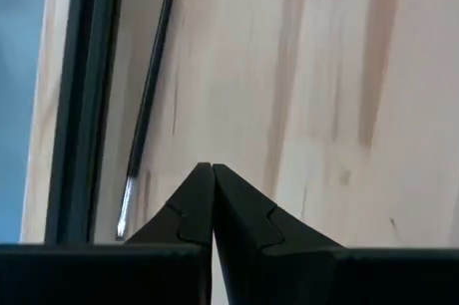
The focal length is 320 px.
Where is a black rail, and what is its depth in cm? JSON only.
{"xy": [84, 96], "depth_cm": 15.6}
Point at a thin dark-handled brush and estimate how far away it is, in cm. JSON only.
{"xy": [149, 105], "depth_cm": 17.0}
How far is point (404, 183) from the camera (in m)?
0.16
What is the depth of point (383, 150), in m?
0.16
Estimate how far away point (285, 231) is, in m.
0.06
